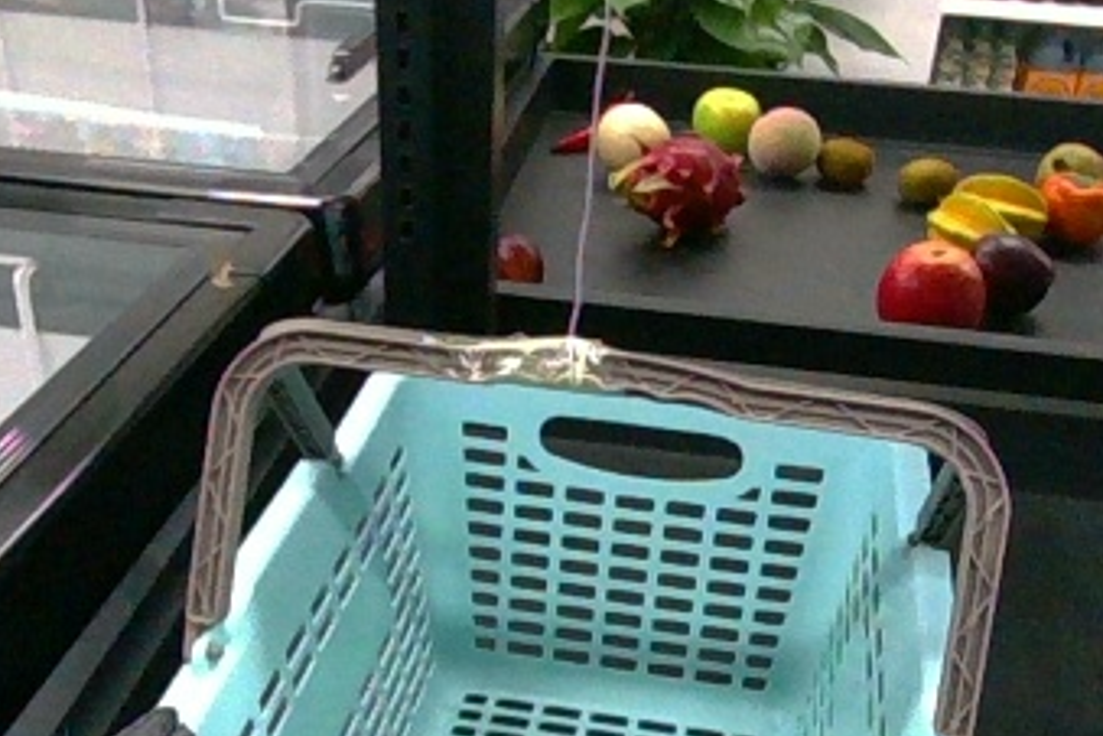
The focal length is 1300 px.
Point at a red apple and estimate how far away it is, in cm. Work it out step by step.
Pixel: (928, 284)
Opposite edges: (884, 279), (985, 287)
Span in the image = √((985 - 884)² + (287 - 279)²) = 101 px
Real span ≈ 9.1 cm
Distance from the camera = focal length × real span / span in the image = 1300 × 9.1 / 101 = 117.1 cm
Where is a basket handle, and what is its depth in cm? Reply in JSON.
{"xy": [525, 363], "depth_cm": 46.1}
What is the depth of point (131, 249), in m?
0.94
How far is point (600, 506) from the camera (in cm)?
72.5
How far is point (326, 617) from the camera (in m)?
0.59
